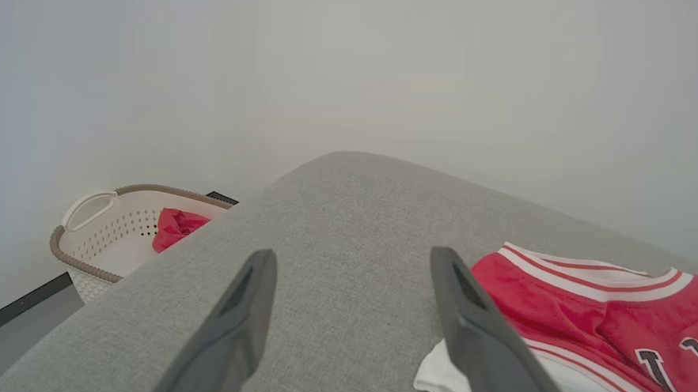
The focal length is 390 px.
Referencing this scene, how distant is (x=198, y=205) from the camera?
2.539 feet

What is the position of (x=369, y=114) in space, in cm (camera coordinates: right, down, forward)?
(3.9, -14.8, 70.9)

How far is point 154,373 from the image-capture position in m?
0.235

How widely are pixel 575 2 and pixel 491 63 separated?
131mm

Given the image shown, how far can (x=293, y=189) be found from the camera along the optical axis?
0.424 meters

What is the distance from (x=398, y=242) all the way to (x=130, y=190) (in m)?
0.624

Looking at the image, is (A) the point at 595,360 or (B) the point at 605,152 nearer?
(A) the point at 595,360

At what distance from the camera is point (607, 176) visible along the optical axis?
580mm

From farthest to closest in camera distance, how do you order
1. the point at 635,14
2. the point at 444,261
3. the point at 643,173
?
the point at 643,173
the point at 635,14
the point at 444,261

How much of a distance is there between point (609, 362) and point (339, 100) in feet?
1.945

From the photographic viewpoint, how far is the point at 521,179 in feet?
2.099

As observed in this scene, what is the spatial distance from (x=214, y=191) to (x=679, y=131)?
929mm

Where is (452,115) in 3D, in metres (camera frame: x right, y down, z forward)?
(0.173, -0.134, 0.642)

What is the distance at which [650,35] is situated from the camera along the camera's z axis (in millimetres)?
481

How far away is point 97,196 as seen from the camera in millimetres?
699

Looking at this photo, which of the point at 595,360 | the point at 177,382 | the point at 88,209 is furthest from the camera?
the point at 88,209

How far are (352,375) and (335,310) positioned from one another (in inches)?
1.94

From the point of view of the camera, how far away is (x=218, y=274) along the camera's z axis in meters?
0.307

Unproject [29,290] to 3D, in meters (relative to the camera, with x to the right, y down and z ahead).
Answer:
(-0.528, 0.157, 0.643)

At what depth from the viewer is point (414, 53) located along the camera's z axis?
62.2 cm

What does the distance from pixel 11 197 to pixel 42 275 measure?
0.161 m

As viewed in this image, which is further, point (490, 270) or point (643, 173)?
point (643, 173)

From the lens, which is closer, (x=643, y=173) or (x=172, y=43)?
(x=643, y=173)
